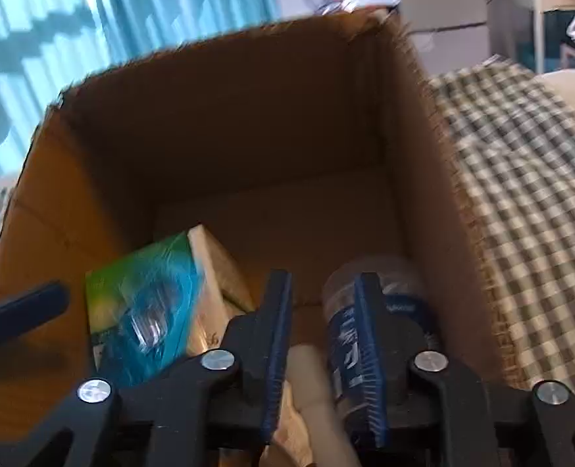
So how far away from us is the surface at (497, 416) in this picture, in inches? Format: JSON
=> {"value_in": 2.5}
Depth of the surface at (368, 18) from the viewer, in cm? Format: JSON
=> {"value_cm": 18.9}
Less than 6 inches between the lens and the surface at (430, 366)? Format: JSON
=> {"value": true}
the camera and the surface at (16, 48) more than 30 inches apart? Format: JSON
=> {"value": true}
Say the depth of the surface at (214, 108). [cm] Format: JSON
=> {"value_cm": 24.5}
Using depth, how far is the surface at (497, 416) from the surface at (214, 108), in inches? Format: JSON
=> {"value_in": 9.0}
